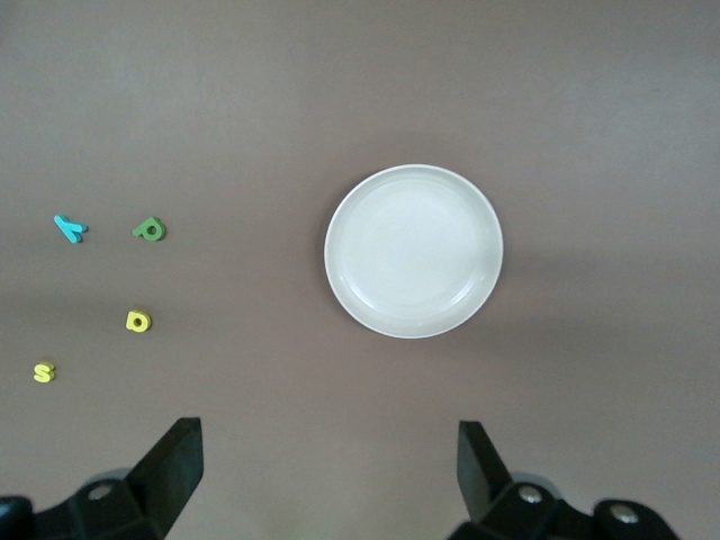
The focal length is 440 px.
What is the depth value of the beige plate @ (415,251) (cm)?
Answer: The beige plate @ (415,251) sits about 50.4 cm away.
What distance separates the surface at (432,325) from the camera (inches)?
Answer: About 20.2 in from the camera.
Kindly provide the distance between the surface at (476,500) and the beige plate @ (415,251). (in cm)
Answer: ~39.0 cm
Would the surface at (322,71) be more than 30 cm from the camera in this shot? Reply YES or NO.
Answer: YES.
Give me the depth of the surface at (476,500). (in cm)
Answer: 12.5 cm.
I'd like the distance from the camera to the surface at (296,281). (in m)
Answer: Roughly 0.519 m.
